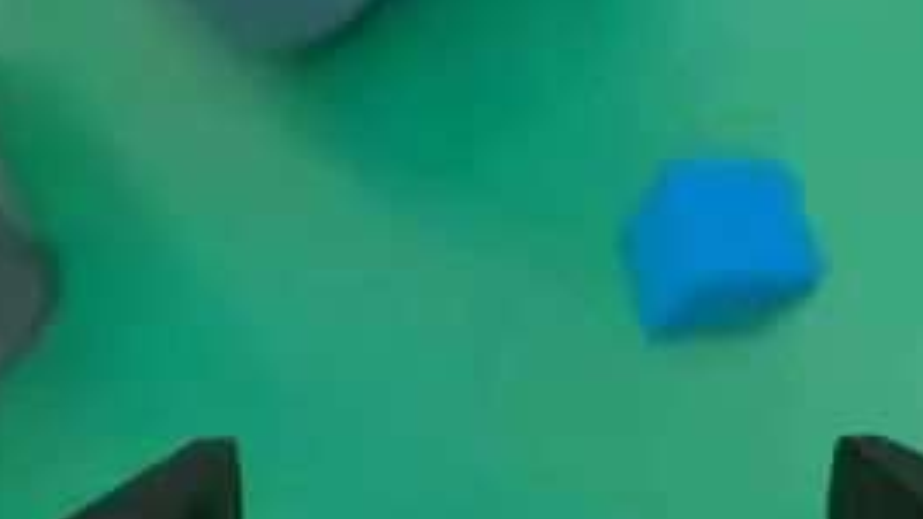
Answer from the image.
[INFO] the blue block distance to camera (meters): 0.233
[INFO] width (the blue block) (meters): 0.040
